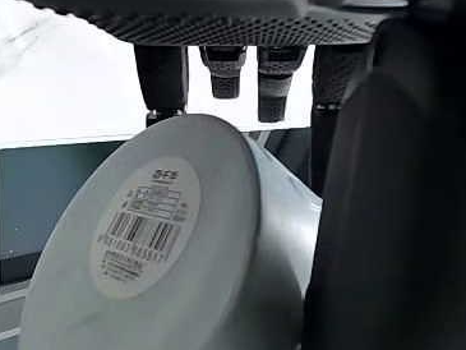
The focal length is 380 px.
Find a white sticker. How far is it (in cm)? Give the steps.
Location: (147, 224)
Edges: (108, 295), (183, 160)
Span in pixels = √((183 - 108)² + (295 - 160)²) = 154 px
Real span ≈ 3.3 cm
Depth = focal length · real span / span in pixels = 380 · 3.3 / 154 = 8.1 cm
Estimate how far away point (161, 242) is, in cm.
7.9
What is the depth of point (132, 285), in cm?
7.8
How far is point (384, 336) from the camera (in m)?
0.054
